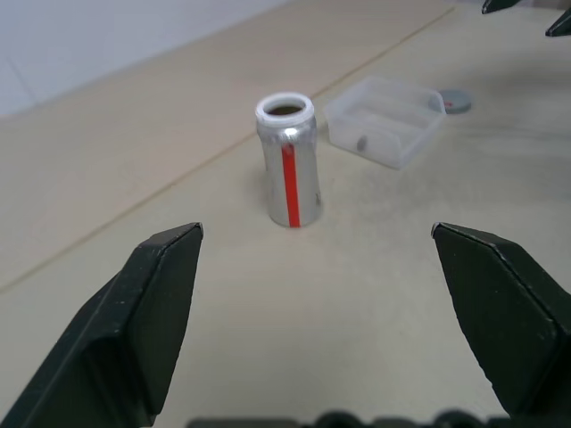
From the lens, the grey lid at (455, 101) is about 41.8 cm away.
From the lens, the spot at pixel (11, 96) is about 52.1 cm away.
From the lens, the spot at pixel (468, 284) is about 8.5 cm away.
